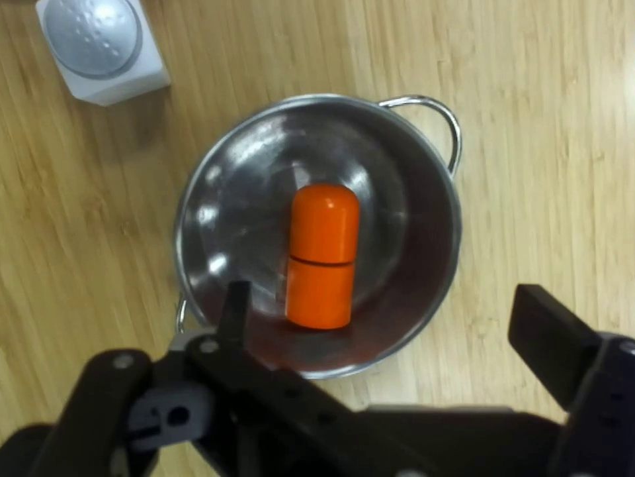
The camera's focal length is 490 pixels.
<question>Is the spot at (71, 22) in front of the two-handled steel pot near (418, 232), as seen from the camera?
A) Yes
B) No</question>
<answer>A</answer>
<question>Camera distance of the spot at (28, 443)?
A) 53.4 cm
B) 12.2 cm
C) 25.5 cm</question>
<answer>C</answer>
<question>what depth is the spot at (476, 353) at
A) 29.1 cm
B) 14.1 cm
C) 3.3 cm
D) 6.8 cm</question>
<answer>A</answer>
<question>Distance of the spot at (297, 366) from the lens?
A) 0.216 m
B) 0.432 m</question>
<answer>A</answer>
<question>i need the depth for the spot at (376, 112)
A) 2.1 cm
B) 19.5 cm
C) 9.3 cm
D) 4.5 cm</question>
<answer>B</answer>
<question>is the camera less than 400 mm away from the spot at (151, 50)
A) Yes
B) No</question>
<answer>A</answer>
